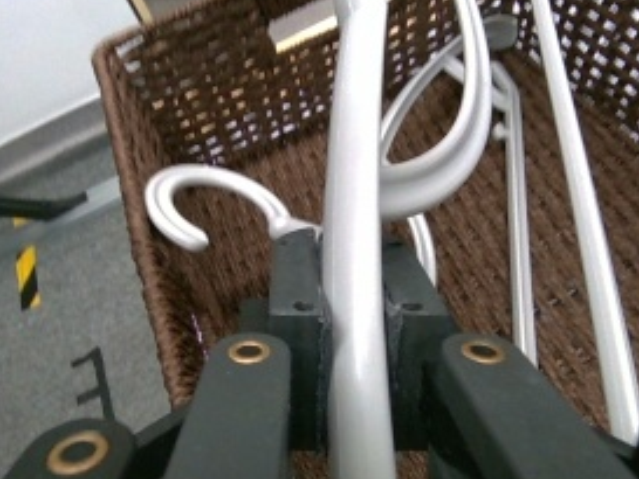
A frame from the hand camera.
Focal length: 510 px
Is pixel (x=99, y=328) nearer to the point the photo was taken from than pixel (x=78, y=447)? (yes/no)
No.
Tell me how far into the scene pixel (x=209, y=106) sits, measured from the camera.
Pixel (x=209, y=106) sits about 12.3 in away.
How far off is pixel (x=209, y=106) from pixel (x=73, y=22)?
44.4 in or so.
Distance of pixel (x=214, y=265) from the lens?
Around 12.1 in.
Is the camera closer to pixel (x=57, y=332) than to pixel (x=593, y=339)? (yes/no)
No.
